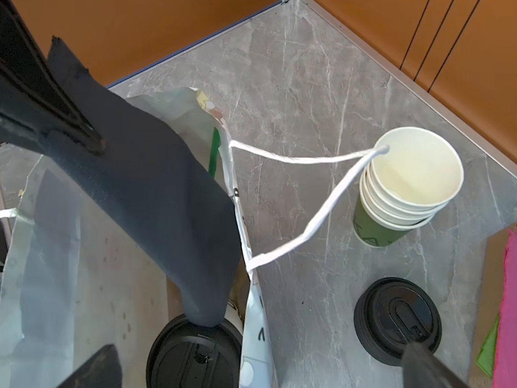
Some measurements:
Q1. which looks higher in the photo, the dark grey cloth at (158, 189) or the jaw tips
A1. the dark grey cloth at (158, 189)

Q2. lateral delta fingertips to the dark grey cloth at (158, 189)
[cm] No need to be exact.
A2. left: 5cm

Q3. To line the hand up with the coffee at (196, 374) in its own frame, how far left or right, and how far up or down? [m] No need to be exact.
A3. left: 0.05m / down: 0.14m

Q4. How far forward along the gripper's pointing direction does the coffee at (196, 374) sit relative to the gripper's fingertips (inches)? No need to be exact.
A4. approx. 4in

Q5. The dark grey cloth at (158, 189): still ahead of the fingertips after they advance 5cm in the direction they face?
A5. yes

